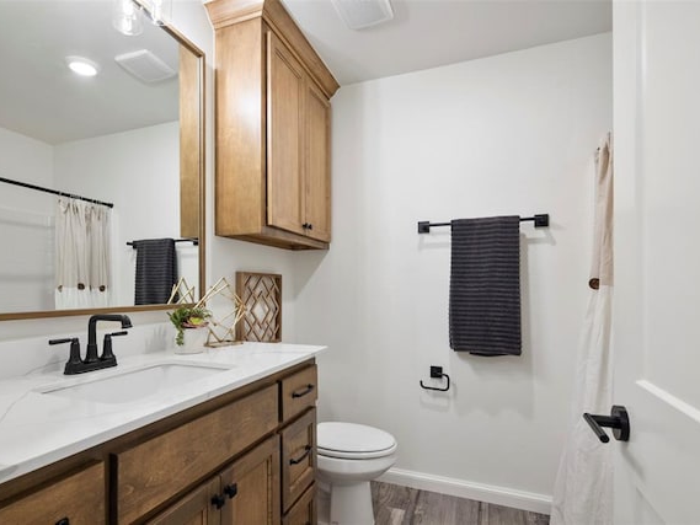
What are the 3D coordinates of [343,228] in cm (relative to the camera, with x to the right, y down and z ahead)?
(-4, -22, 252)

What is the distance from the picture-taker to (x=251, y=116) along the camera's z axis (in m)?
1.78

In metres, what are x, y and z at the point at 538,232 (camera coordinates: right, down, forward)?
(1.00, -0.16, 2.12)

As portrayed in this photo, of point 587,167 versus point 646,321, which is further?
point 587,167

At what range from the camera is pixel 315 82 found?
2314 mm

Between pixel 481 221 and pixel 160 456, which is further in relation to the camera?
pixel 481 221

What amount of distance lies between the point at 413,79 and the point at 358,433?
2042 millimetres

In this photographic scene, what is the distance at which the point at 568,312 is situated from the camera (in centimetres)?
206

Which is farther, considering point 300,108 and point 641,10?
point 300,108

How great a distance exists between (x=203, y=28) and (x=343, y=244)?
4.44ft

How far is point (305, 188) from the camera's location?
7.08 feet

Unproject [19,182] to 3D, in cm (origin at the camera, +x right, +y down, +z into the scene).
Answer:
(-96, -23, 112)

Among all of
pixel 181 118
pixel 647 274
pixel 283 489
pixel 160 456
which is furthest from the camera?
pixel 181 118

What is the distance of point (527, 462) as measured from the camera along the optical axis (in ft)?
6.88

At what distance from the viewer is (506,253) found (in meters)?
2.07

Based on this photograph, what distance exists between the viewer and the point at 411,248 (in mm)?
2353

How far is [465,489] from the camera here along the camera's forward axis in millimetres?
2176

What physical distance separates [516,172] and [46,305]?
218 centimetres

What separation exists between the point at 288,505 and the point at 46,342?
95 centimetres

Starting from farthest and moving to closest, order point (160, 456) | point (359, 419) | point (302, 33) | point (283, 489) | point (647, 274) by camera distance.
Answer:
point (359, 419) > point (302, 33) > point (283, 489) > point (160, 456) > point (647, 274)

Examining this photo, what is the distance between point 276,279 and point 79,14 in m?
1.49

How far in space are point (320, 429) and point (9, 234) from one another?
61.3 inches

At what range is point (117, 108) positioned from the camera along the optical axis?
4.70 feet
